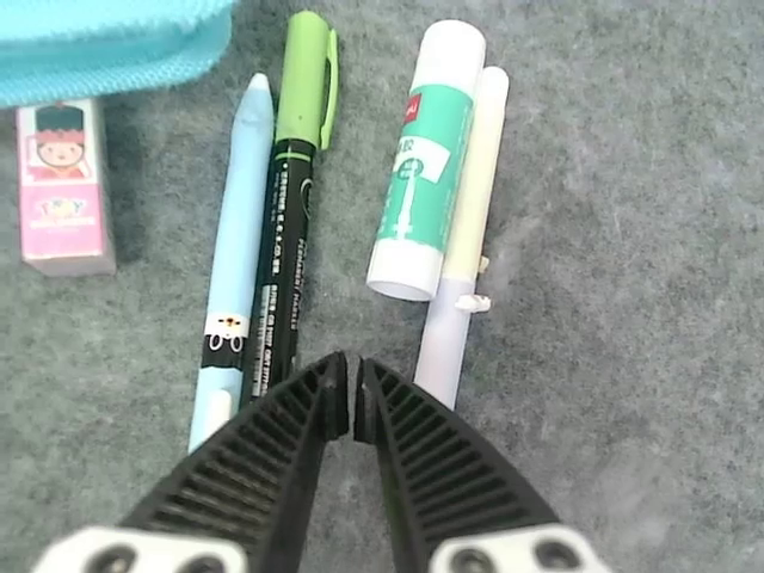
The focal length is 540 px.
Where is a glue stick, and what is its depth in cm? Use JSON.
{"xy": [423, 161], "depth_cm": 15.0}
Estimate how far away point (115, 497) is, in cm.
13.0
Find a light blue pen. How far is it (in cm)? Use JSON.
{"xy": [232, 250], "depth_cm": 13.8}
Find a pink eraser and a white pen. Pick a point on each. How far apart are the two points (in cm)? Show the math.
Pink eraser: at (63, 184), depth: about 12.3 cm
White pen: at (466, 232), depth: about 15.5 cm
Gap in the image plane: about 9.7 cm
Depth gap = 15.5 - 12.3 = 3.2 cm
Straight-line distance = sqrt(gap in the image plane^2 + depth gap^2) = sqrt(9.7^2 + 3.2^2) = 10.2 cm
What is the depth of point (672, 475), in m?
0.173
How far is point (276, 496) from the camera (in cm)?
8.8
